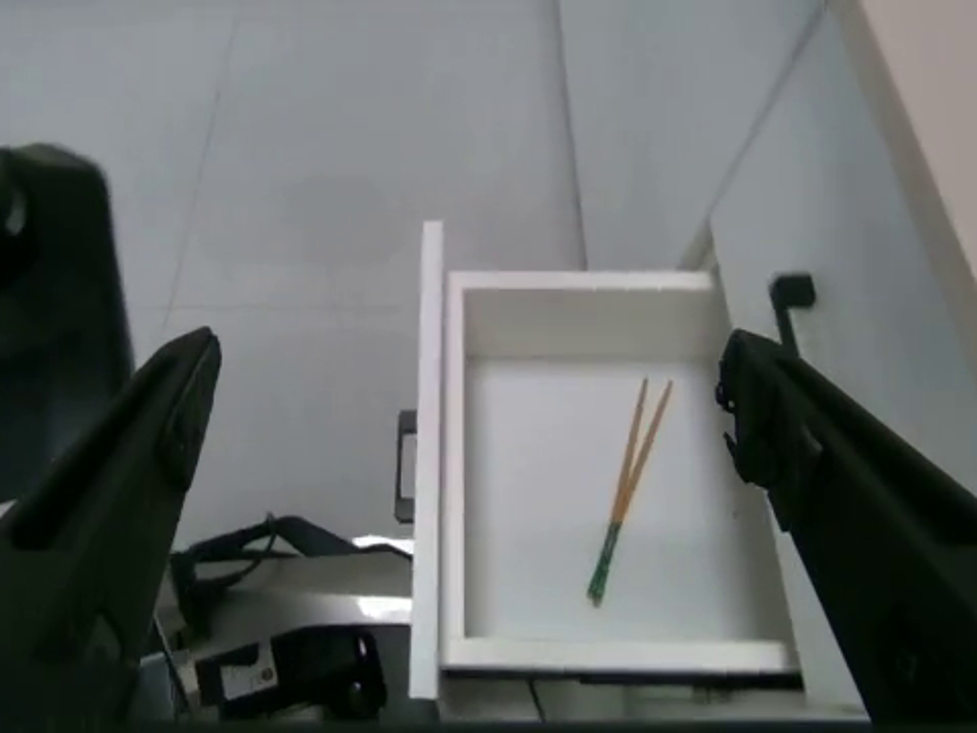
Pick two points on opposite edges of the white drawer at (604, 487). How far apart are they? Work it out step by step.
Physical size ≈ 32.1 cm
Opposite edges: (604, 273), (604, 670)
Apparent size = 670 - 273 = 397 px
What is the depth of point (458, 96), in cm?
132.5
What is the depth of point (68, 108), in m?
1.520
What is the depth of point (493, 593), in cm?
60.7
